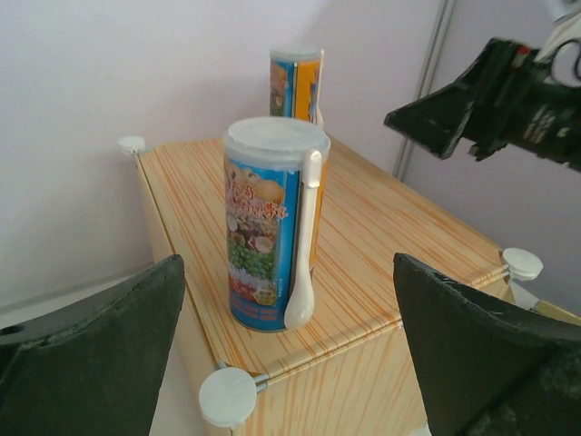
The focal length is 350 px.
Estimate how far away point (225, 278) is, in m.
0.309
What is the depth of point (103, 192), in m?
0.629
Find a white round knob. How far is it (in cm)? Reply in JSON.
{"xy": [229, 390], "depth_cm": 21.9}
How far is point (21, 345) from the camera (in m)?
0.060
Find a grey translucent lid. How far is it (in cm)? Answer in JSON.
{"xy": [275, 143], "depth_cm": 19.6}
